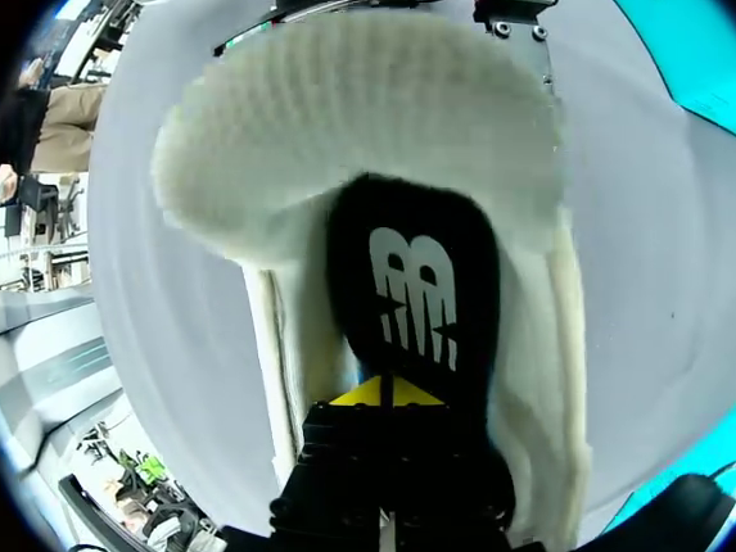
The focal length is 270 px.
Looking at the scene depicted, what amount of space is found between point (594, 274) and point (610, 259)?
15mm

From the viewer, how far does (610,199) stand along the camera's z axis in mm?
97

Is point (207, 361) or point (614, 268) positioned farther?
point (207, 361)

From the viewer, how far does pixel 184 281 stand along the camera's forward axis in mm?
166

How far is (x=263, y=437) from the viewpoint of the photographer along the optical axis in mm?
174

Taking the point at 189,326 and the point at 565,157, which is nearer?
the point at 565,157

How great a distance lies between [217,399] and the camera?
179 millimetres

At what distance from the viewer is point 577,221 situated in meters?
0.10

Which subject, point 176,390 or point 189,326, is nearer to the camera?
point 189,326

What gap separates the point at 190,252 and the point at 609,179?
0.872ft

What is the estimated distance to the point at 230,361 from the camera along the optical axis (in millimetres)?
166

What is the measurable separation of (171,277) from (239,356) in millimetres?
84

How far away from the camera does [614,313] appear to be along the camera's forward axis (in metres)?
0.11

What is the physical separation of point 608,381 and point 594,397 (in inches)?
0.55

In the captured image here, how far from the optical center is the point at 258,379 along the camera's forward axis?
0.16 meters

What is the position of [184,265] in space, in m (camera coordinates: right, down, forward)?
(-0.134, -0.008, 0.163)

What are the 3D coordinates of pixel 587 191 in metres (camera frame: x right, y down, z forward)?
(0.113, -0.045, 0.101)
